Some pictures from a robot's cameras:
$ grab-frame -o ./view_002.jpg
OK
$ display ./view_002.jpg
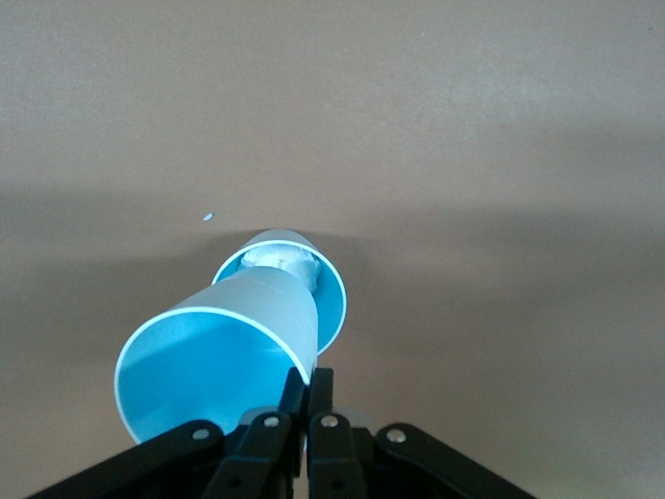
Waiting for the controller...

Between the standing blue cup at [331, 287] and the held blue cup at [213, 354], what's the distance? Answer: 12.2cm
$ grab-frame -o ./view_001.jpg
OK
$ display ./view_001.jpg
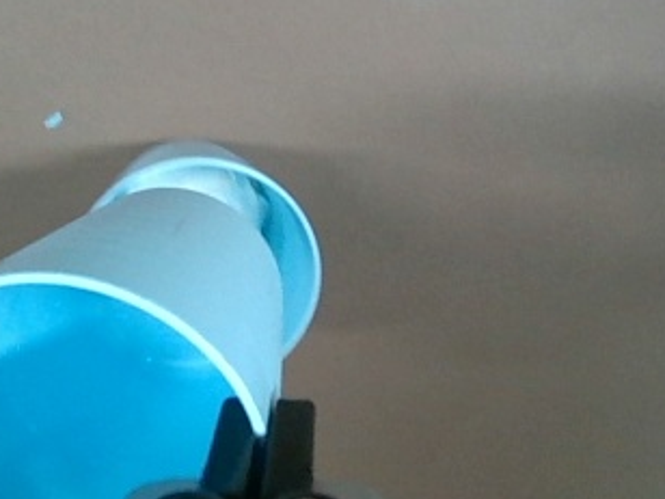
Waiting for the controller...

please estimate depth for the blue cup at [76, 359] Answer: It's roughly 22.1cm from the lens.
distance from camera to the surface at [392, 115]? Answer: 33.5cm.
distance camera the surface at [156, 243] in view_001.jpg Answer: 17.8cm from the camera.
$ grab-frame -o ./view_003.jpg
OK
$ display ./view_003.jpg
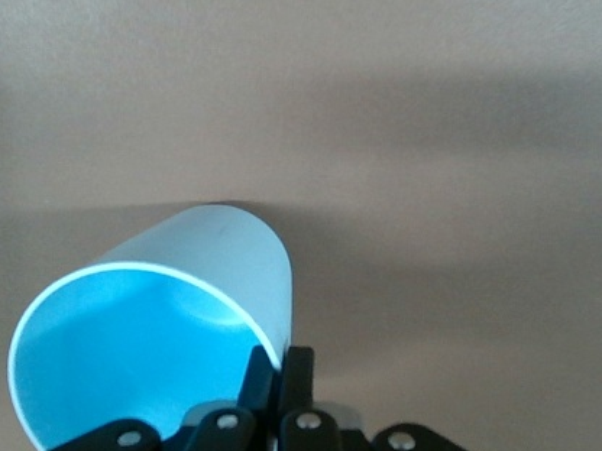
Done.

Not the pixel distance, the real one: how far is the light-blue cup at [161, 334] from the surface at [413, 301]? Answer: Roughly 10.5cm in a straight line.
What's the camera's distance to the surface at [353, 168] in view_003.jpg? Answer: It's about 22.3cm away.
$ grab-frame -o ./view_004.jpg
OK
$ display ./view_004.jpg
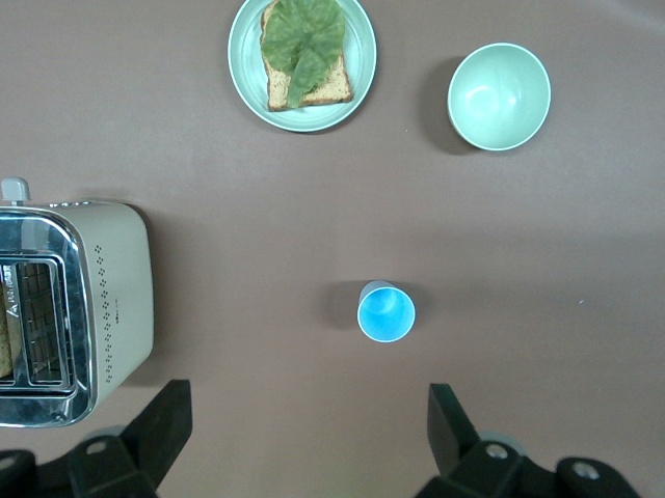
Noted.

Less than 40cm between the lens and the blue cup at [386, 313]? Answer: No.
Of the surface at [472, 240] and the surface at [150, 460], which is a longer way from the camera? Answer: My answer is the surface at [472, 240].
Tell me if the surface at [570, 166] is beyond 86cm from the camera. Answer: No.
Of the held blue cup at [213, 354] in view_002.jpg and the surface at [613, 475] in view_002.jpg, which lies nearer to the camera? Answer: The held blue cup at [213, 354] in view_002.jpg sits closer.
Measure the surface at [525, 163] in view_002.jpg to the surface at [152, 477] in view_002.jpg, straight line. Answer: It comes to 30.9cm.
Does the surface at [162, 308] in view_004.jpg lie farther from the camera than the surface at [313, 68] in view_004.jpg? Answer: Yes.
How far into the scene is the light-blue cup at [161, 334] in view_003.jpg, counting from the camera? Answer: It's about 22.6cm away.
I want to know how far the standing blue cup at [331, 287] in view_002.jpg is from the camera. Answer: About 30.6cm from the camera.
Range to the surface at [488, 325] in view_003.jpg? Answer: 24.8cm, roughly.
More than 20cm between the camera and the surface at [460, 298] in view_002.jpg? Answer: Yes.
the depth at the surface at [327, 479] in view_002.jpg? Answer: Estimated at 8.7cm.
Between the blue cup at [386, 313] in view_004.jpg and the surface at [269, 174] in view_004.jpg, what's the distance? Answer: They're about 26.9cm apart.
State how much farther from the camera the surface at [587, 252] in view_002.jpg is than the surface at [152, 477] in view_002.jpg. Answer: By about 24.0cm.
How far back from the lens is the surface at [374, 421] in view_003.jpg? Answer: The camera is 26.3cm from the surface at [374, 421] in view_003.jpg.
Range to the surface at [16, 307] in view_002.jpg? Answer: The camera is 28.2cm from the surface at [16, 307] in view_002.jpg.
